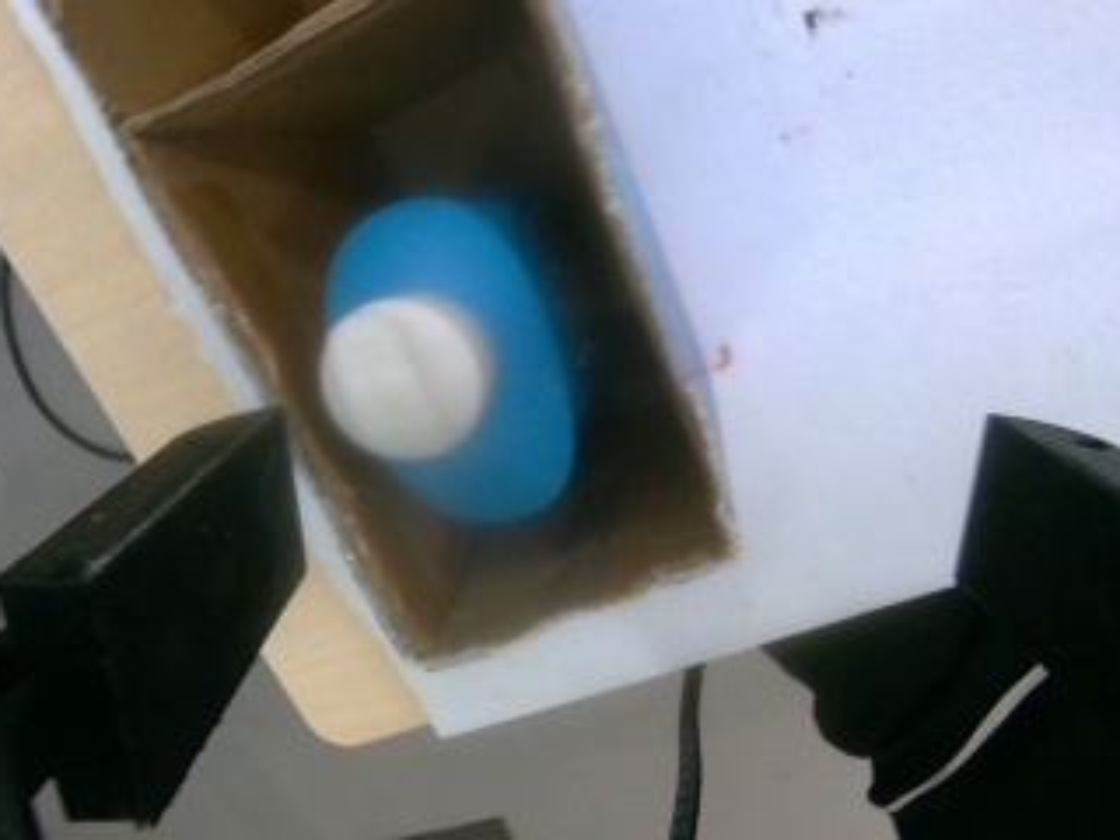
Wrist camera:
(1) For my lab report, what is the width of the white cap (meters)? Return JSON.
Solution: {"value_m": 0.032}
